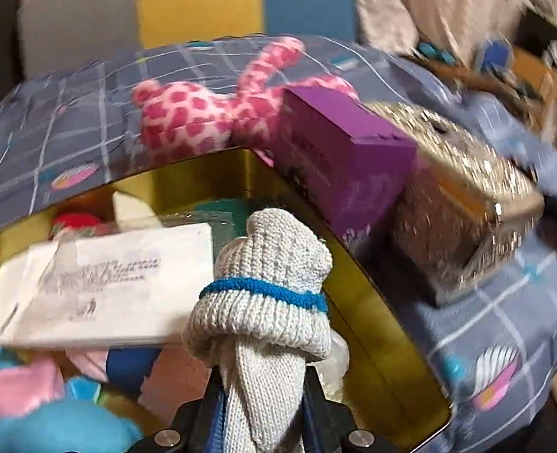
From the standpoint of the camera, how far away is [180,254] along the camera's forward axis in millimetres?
216

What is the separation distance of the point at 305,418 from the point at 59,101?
78.5 cm

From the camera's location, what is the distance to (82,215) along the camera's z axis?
0.821 feet

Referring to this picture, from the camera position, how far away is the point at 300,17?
0.970 meters

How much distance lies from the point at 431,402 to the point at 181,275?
6.51 inches

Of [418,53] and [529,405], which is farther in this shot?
[418,53]

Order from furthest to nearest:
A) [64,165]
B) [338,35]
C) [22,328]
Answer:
1. [338,35]
2. [64,165]
3. [22,328]

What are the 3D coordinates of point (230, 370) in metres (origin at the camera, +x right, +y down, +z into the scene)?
(-0.015, 0.044, 0.093)

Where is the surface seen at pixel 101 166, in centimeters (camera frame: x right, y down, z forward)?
(-22.3, -8.6, 37.5)

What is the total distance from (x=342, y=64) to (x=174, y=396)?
806mm

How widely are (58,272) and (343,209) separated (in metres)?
0.201

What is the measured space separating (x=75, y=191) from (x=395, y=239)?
1.141 feet

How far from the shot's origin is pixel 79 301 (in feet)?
0.577

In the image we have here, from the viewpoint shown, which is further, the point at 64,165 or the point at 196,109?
the point at 64,165

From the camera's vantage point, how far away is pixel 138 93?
0.989ft

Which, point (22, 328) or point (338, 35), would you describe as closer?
point (22, 328)

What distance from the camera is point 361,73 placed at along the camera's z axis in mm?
719

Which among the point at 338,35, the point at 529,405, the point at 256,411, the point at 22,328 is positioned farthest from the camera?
the point at 338,35

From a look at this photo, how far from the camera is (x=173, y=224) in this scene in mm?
243

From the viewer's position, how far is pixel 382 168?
204mm

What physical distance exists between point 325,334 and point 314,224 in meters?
0.132

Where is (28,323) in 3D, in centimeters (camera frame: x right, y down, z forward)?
(-15.5, 5.2, 15.4)

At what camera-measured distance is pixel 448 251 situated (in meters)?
0.211
